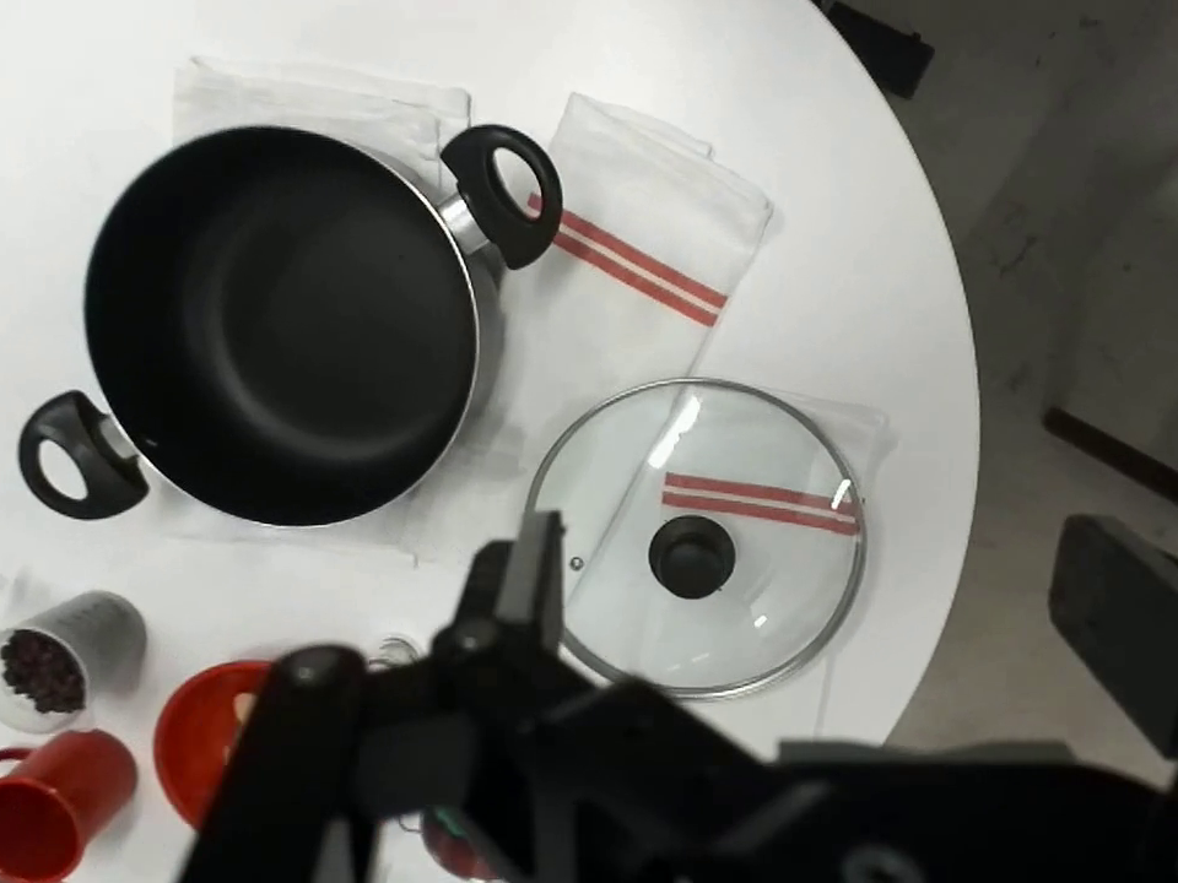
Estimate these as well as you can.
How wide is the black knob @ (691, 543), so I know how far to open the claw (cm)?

roughly 5.7 cm

